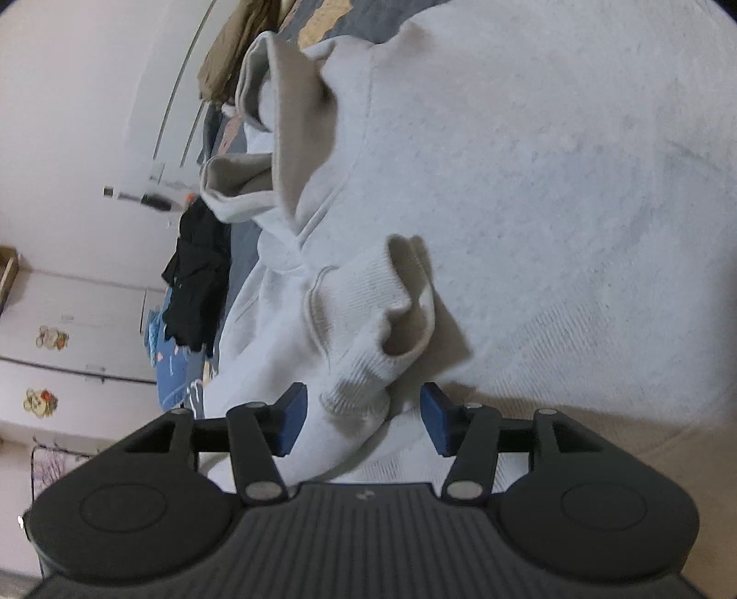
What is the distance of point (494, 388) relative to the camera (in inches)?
5.36

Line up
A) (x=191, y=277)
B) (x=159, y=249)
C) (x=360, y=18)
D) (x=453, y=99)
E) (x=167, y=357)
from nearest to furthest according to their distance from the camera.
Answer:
(x=453, y=99)
(x=360, y=18)
(x=191, y=277)
(x=167, y=357)
(x=159, y=249)

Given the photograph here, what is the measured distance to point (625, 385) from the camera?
8.8 centimetres

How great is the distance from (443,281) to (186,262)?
621 millimetres

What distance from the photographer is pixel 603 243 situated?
10.4 cm

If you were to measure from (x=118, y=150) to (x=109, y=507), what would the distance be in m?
2.001

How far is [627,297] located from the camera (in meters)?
0.093

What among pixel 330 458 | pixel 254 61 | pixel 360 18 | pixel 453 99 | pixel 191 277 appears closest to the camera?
pixel 453 99

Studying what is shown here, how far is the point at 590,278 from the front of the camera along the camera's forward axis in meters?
0.108

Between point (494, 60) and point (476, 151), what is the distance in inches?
2.32

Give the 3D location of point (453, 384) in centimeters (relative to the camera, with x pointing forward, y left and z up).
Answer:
(15.5, -4.2, -3.5)

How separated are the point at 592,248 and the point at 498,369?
0.063 metres

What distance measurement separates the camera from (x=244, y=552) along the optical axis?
0.131 feet

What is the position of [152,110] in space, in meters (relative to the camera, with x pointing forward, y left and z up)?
(1.203, 1.009, 0.948)

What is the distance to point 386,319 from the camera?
0.514ft

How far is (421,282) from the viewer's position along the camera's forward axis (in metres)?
0.169

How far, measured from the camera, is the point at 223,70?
36.11 inches

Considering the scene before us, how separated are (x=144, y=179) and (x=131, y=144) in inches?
9.81

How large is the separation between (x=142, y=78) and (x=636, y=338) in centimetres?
180.8

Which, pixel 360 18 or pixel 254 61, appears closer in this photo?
pixel 254 61

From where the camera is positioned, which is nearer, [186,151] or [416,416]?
[416,416]

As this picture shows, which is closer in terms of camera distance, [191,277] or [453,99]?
[453,99]

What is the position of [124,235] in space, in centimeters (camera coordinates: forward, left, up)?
(178.8, 154.6, 47.4)
